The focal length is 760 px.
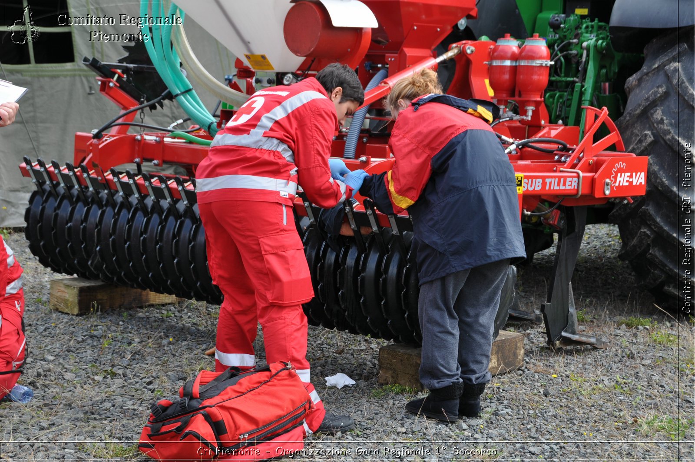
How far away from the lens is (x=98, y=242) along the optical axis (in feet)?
14.4

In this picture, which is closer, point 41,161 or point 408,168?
point 408,168

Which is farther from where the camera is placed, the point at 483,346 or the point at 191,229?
the point at 191,229

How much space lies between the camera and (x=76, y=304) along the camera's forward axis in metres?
4.59

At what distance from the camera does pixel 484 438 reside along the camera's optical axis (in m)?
2.96

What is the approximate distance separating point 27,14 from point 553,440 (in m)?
6.10

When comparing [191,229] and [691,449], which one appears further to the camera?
[191,229]

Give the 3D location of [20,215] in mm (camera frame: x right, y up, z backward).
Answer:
(-3075, 147, -7109)

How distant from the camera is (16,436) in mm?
2871

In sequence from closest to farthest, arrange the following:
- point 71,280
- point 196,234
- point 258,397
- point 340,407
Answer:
point 258,397 → point 340,407 → point 196,234 → point 71,280

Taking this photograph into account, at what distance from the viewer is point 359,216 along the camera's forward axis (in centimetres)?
341

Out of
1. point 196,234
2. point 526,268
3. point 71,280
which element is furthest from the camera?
point 526,268

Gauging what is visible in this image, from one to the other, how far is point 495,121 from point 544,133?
291 mm

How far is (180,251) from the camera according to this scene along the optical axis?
4016mm

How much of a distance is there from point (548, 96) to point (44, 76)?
466cm

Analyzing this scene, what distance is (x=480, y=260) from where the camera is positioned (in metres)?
2.93

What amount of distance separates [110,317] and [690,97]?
11.5 ft

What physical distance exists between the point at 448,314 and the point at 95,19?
5.47 meters

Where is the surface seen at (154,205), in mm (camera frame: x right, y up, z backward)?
(-1072, 142, -4203)

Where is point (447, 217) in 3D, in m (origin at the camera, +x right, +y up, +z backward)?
(0.39, 0.05, -2.96)

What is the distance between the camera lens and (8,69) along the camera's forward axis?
22.5 ft

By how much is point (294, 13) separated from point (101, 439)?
2.26 m

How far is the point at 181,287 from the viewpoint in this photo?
4.13m
